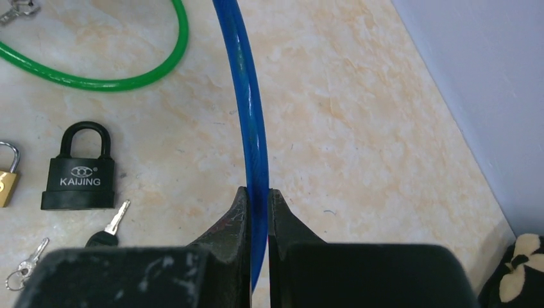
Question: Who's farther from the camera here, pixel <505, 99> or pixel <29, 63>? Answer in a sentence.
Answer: Pixel <505, 99>, it's more distant.

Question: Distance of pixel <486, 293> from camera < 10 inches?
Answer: no

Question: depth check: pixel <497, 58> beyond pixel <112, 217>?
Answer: yes

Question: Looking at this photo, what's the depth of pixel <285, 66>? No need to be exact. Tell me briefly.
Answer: About 16 inches.

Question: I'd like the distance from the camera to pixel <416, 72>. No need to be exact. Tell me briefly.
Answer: Close to 20 inches.

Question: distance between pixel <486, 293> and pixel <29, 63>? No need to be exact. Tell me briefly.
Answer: About 28 inches apart.

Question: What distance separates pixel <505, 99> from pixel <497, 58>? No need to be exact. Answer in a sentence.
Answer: It comes to 3 inches.

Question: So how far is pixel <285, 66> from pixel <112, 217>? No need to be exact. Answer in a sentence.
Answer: It's about 11 inches.

